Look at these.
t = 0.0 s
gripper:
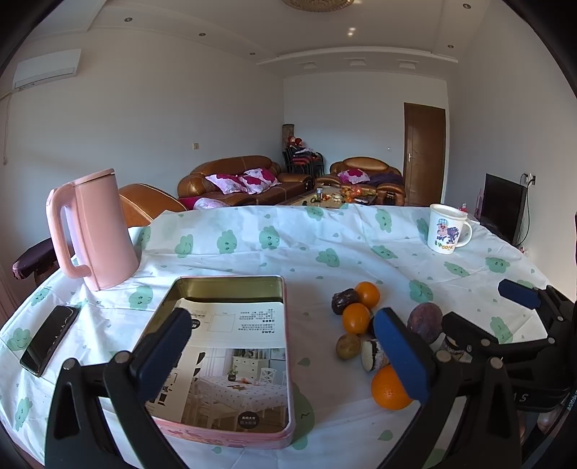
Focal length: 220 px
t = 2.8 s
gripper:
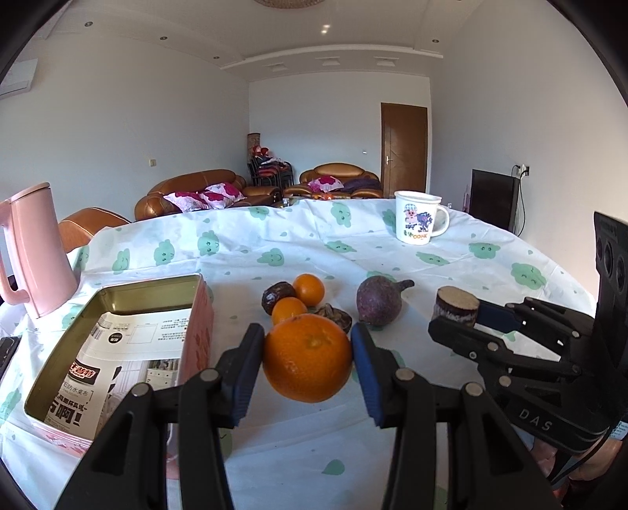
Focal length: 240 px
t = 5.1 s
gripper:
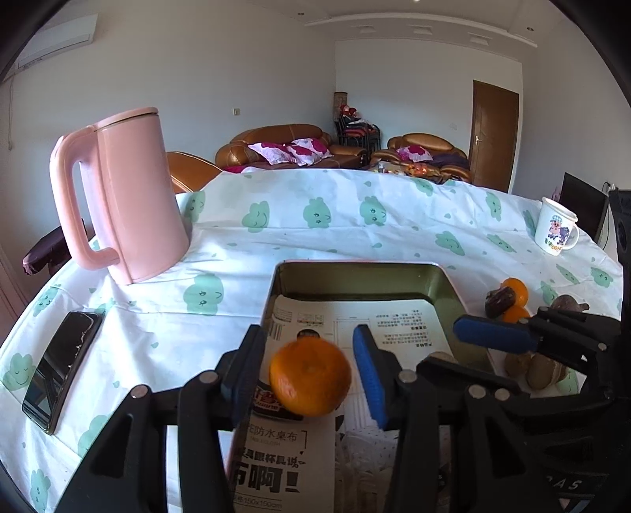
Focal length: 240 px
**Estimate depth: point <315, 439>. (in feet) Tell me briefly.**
About 0.4 feet from the camera.

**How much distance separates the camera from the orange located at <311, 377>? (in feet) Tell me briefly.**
Estimated at 0.3 feet.

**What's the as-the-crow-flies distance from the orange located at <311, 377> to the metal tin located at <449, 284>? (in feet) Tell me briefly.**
Best guess: 0.5 feet.

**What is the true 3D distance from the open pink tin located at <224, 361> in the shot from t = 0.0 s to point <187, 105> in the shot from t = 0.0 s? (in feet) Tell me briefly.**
They're about 10.3 feet apart.

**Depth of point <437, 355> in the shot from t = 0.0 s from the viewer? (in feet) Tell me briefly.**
Approximately 0.2 feet.

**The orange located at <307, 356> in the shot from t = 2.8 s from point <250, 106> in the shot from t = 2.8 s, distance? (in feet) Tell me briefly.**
17.2 feet

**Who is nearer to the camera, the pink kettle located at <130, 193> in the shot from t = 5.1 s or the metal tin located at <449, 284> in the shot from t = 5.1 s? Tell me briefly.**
Pretty sure it's the metal tin.

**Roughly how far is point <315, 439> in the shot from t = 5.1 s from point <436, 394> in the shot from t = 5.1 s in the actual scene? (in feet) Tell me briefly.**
Roughly 0.3 feet in a straight line.

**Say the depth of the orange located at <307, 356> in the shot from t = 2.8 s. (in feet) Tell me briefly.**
I'd say 0.3 feet.

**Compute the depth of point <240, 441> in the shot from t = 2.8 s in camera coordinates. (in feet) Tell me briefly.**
Depth: 0.4 feet.

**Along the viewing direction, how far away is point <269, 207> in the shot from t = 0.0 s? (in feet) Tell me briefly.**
Somewhere near 1.7 feet.

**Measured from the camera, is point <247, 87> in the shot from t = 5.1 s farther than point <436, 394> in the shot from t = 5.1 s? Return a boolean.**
True

